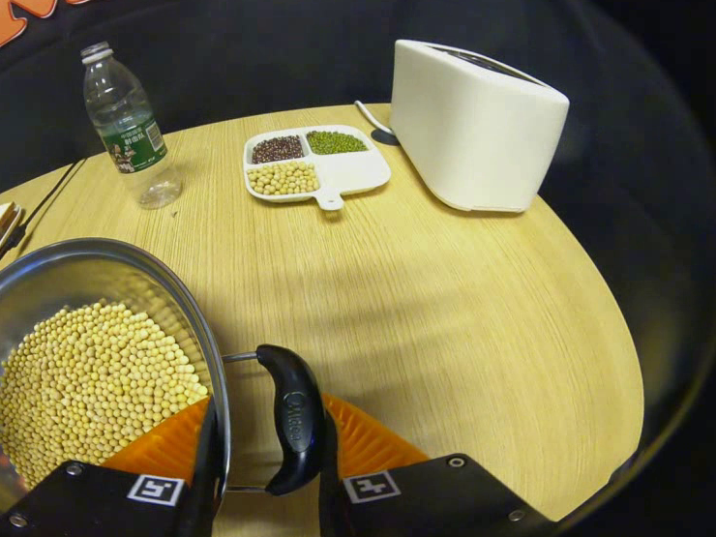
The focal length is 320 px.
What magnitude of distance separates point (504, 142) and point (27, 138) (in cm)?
77.9

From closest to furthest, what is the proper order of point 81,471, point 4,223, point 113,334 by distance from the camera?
point 81,471, point 113,334, point 4,223

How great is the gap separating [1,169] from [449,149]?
859 mm

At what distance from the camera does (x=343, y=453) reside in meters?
0.092

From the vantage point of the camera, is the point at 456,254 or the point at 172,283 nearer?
the point at 172,283

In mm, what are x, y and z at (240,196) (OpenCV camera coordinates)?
(-121, -88, 306)

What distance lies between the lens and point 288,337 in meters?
0.208

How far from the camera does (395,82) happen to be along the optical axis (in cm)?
33.1

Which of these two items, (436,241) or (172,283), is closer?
(172,283)

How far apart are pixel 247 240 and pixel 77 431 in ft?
0.758

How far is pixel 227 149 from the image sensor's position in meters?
0.375

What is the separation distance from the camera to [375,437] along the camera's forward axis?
0.104 metres

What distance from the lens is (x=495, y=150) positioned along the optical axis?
0.234 metres

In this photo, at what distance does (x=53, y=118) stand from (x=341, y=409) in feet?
2.234

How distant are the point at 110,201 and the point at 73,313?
0.207 metres

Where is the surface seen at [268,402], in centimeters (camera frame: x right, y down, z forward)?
(-5.0, 9.7, 17.4)

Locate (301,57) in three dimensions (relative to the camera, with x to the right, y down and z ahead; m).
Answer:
(-0.061, -0.413, 0.421)

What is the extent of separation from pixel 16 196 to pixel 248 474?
0.645 meters

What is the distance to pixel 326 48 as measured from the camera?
0.421 metres

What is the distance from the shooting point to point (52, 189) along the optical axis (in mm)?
302

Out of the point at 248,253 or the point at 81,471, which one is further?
the point at 248,253

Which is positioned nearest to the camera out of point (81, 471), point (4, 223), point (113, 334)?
point (81, 471)

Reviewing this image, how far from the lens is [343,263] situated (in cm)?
25.5
